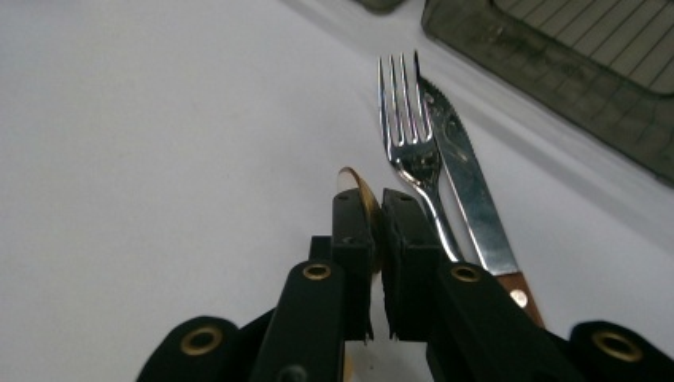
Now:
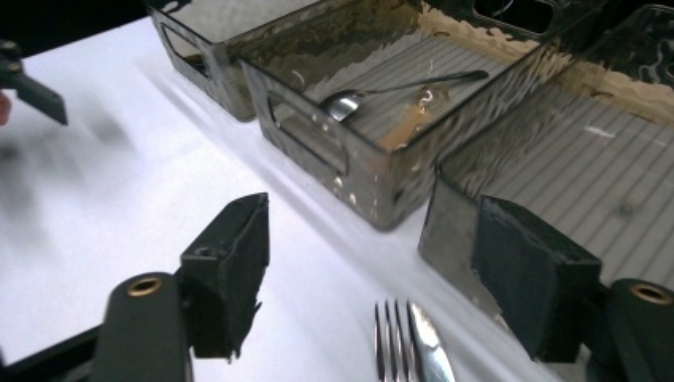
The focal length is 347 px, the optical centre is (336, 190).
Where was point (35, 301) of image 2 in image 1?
out of view
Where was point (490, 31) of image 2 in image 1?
out of view
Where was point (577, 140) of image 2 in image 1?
out of view
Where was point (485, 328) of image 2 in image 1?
[497, 92]
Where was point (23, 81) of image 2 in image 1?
out of view
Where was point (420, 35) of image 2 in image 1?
out of view
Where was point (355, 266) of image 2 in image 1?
[351, 46]
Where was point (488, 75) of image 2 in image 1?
out of view
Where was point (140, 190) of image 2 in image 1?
out of view
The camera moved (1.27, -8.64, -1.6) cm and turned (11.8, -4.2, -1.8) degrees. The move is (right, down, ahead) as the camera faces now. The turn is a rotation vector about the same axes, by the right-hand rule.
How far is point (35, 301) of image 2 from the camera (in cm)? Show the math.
Match in image 1: out of view, so can't triangulate
Depth ≈ 22.0 cm
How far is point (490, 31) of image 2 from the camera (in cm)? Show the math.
Match in image 1: out of view, so can't triangulate
Depth ≈ 35.8 cm
